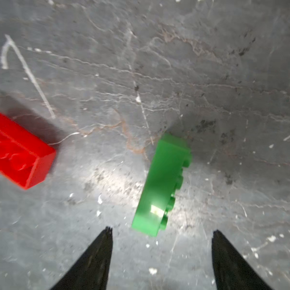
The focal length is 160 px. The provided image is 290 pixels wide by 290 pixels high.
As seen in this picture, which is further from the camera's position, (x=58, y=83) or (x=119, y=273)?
(x=119, y=273)

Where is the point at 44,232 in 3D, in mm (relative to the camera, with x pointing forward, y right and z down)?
(180, -102, 83)

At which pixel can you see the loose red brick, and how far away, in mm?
(6, 148), 142 mm

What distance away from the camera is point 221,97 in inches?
4.52

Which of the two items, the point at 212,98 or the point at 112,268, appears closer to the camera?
the point at 212,98

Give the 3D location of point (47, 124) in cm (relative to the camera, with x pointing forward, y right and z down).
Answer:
(15.3, -8.4, -1.7)

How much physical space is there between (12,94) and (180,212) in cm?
17.5

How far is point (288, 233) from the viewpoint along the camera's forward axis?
122mm

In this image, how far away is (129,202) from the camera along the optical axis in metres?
0.150

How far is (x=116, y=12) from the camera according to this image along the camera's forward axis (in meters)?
0.121

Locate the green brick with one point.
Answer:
(163,180)

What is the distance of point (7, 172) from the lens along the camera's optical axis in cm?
14.5

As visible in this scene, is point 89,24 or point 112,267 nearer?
point 89,24

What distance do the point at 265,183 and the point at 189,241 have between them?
81 mm

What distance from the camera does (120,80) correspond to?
0.428 ft

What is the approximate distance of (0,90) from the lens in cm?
15.7

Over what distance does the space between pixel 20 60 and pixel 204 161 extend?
170mm

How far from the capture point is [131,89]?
0.130 m

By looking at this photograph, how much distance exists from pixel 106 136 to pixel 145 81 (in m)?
0.053
